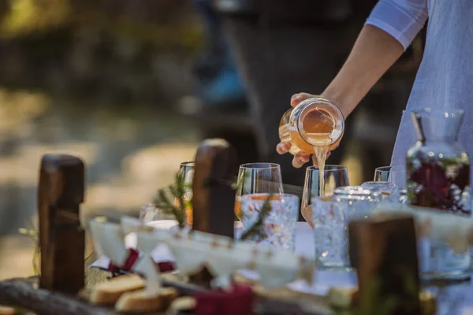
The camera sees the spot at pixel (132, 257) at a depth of one hundred fifty-six centimetres.
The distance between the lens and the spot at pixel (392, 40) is two hundred twenty-five centimetres.
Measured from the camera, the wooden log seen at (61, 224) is one hundred fifty-one centimetres away.
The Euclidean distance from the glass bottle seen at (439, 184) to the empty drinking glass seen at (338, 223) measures fifteen centimetres.
